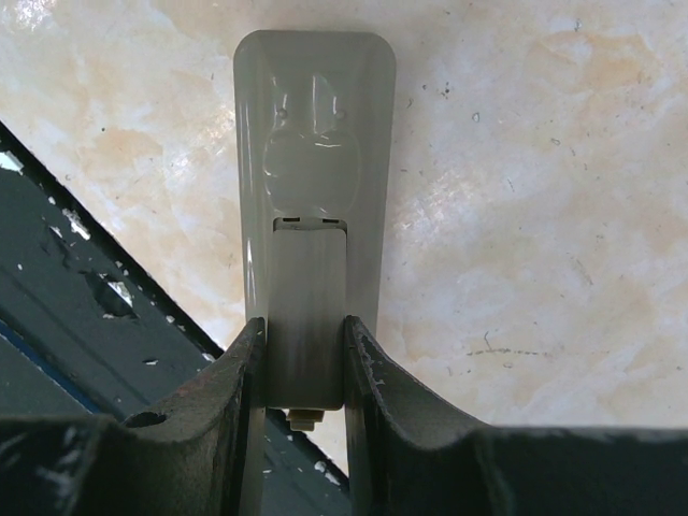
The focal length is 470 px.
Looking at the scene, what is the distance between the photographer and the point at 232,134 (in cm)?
16.1

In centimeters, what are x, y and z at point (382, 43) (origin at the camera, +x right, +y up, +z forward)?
(1.1, 6.3, 13.6)

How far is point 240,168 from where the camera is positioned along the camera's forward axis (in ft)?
0.469

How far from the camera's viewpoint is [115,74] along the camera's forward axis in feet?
0.502

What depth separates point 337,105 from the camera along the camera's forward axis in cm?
13.3

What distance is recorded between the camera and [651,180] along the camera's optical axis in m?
0.166

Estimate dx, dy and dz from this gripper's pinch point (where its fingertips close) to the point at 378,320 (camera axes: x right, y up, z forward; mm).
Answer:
(25, -4, 41)

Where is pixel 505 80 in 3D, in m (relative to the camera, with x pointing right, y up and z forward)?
(0.052, 0.058, 0.153)

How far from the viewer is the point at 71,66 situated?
0.152 metres

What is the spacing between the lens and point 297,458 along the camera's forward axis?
0.715 ft

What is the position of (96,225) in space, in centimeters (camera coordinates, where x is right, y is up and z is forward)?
(-9.6, 1.3, 17.5)

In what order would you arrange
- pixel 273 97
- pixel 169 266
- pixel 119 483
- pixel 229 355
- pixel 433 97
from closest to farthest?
pixel 119 483 → pixel 229 355 → pixel 273 97 → pixel 433 97 → pixel 169 266

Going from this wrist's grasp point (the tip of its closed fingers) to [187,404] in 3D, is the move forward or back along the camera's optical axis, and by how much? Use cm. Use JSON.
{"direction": "back", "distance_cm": 7.0}

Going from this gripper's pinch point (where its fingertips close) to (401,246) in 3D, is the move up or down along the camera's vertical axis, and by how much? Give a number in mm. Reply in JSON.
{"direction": "up", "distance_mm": 26}

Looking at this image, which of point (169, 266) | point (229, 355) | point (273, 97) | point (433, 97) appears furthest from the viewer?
point (169, 266)

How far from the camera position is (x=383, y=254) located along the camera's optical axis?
17.8 cm

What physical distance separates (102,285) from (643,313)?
215 mm

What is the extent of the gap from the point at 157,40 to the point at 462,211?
11.9cm

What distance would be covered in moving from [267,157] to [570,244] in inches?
4.56

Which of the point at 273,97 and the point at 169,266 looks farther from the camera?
the point at 169,266

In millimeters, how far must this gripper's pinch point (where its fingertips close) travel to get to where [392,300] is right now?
48

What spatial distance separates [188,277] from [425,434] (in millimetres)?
140

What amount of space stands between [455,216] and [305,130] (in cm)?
6.7

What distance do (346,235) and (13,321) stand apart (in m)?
0.151

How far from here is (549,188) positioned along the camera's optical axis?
0.549 ft

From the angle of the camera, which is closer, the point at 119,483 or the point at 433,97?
the point at 119,483

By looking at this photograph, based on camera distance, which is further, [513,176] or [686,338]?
[686,338]
